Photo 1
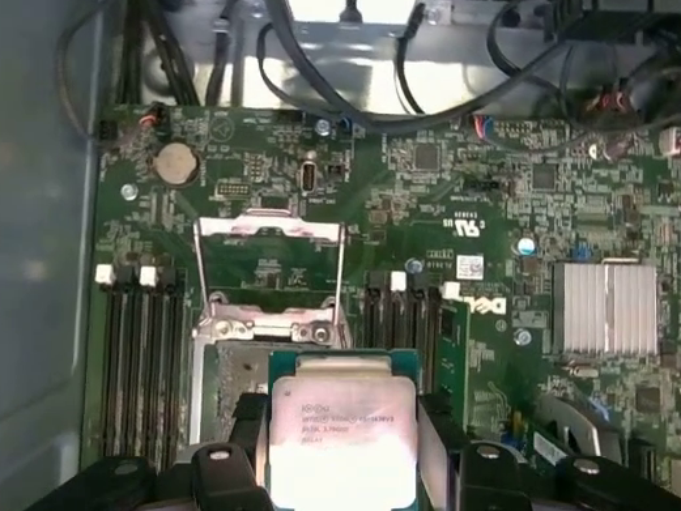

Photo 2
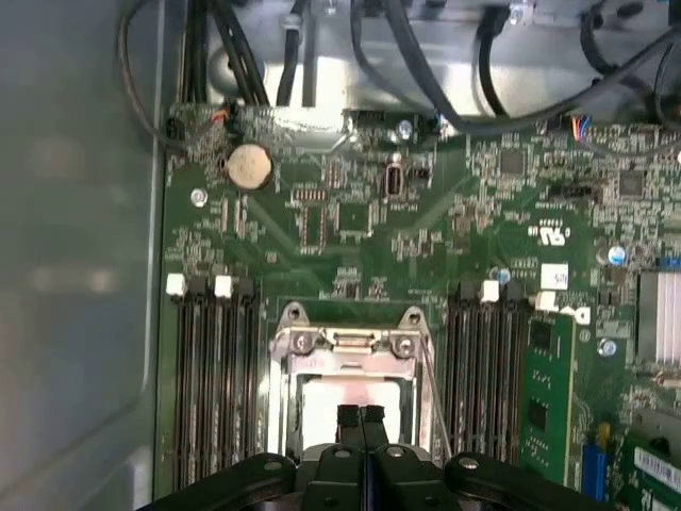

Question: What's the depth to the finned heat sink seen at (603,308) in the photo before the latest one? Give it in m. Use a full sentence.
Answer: The finned heat sink seen at (603,308) in the photo before the latest one is at a depth of 0.240 m.

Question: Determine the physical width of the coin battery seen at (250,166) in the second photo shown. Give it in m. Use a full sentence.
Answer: Width-wise, the coin battery seen at (250,166) in the second photo shown comes in at 0.022 m.

